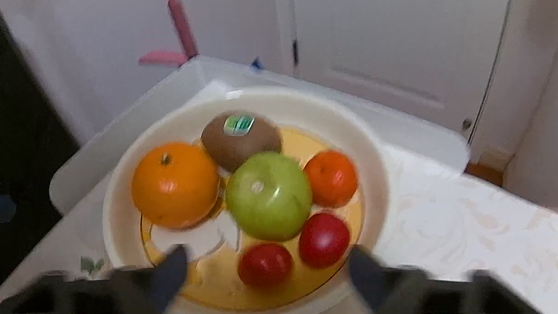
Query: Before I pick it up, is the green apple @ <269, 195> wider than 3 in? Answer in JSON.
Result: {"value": false}
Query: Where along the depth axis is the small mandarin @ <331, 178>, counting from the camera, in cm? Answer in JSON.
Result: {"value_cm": 21.5}
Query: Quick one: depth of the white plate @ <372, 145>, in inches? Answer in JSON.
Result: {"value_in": 9.1}
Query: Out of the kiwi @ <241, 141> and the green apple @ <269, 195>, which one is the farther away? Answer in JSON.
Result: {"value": "kiwi"}
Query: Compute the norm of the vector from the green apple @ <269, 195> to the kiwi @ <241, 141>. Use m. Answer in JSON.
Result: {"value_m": 0.059}
